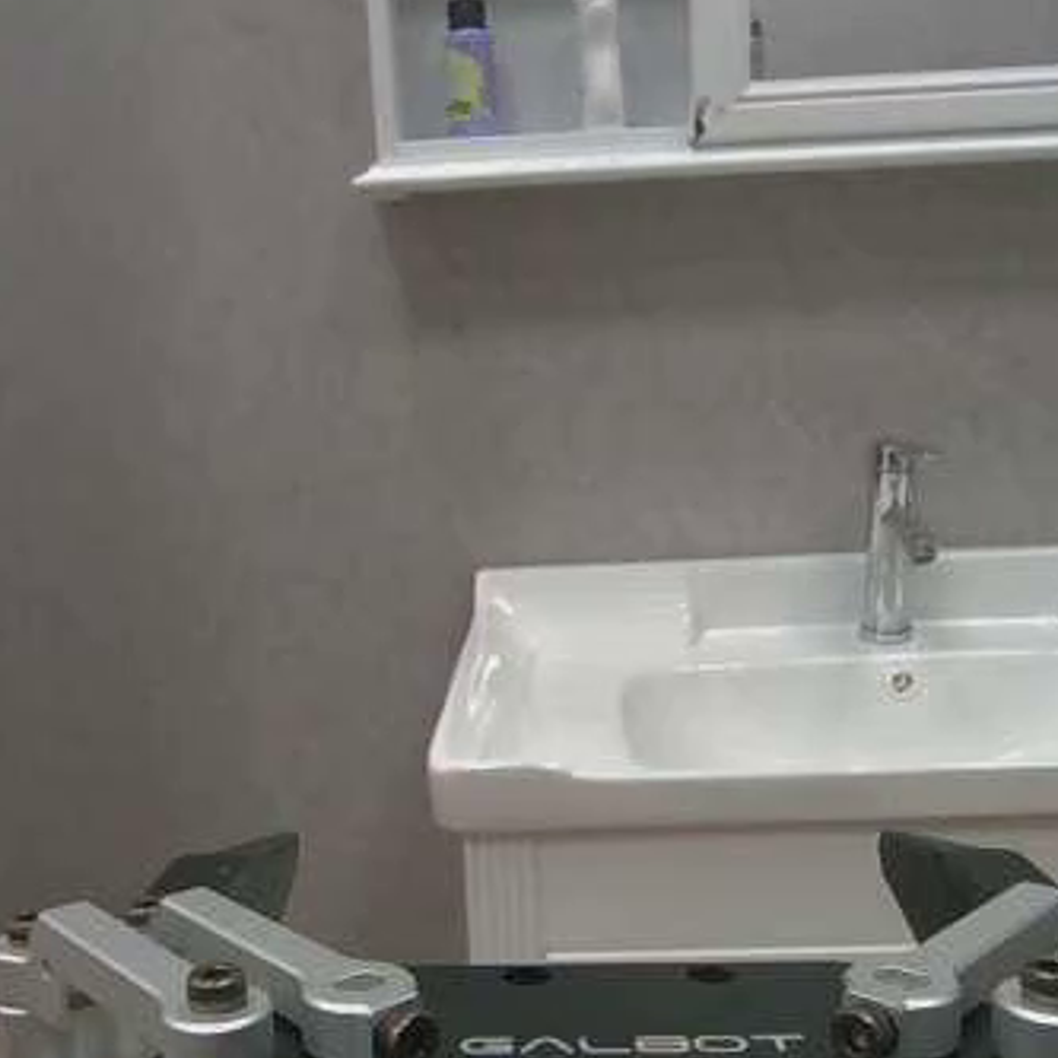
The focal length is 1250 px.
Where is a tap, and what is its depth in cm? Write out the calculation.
Position in the image: (897, 538)
Opposite edges: (893, 642), (911, 442)
Size in the image = √((911 - 893)² + (642 - 442)²) = 201 px
Actual size ≈ 18.9 cm
Depth = focal length · actual size / size in the image = 1250 · 18.9 / 201 = 117.5 cm
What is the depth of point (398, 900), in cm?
132.8
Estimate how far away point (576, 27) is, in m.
1.134
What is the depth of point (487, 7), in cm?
113.2
